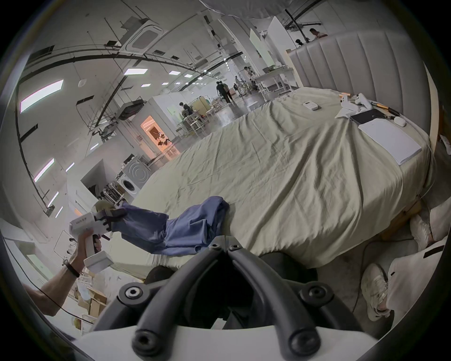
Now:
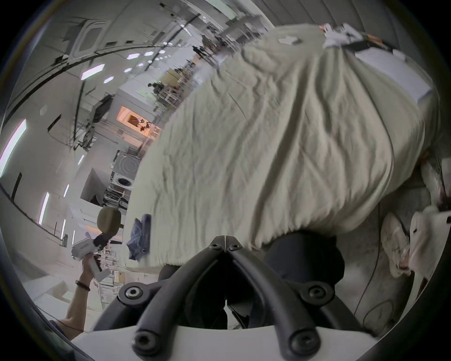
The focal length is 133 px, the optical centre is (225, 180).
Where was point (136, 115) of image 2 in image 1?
[159, 129]
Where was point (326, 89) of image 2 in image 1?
[325, 156]
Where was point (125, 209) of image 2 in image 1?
hidden
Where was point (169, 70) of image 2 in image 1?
[201, 97]
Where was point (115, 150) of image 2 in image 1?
[129, 153]
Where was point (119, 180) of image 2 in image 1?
[124, 182]
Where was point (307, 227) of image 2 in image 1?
[288, 250]
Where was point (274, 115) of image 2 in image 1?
[282, 170]
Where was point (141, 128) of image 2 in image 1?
[159, 143]
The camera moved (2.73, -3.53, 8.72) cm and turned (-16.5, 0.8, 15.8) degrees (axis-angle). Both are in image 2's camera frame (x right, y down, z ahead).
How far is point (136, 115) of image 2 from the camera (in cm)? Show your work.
Match in image 1: (159, 129)
Lens distortion: too large to triangulate
Depth by eye ≈ 559.7 cm
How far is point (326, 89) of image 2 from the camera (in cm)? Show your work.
Match in image 1: (325, 156)
Lens distortion: too large to triangulate
Depth by eye ≈ 17.6 cm
